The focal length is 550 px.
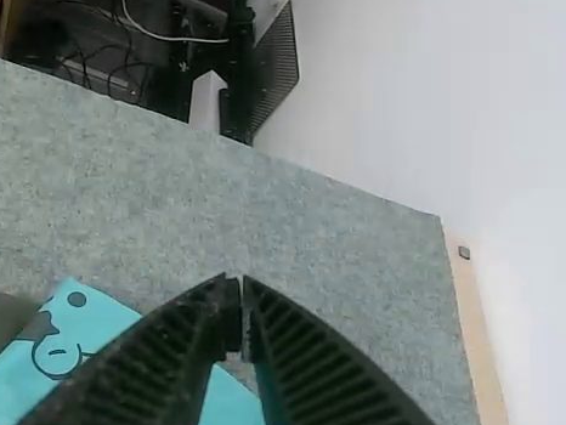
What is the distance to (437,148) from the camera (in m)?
0.70

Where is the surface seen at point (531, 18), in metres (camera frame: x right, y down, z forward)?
(0.273, -0.214, 0.613)

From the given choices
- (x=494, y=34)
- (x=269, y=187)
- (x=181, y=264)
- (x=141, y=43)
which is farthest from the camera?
(x=141, y=43)

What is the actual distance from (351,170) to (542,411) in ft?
1.48

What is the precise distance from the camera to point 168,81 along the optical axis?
55.76 inches

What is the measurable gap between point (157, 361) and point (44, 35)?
1.40 metres

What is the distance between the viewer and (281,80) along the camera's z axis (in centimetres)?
116.9

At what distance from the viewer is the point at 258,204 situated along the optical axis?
47.4cm

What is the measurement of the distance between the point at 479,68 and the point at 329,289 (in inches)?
14.51

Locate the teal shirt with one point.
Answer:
(46, 383)

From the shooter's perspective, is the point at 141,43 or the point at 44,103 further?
the point at 141,43

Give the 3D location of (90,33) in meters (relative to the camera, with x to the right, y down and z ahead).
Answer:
(-0.486, -0.453, 1.378)

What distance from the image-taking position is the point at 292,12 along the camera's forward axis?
3.900 feet

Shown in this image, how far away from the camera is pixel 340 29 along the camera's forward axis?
98.5 centimetres

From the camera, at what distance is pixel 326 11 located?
104.8 cm

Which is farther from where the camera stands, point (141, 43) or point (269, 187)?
point (141, 43)

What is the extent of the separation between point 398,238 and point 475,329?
0.11 m

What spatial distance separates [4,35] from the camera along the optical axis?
1.09 metres
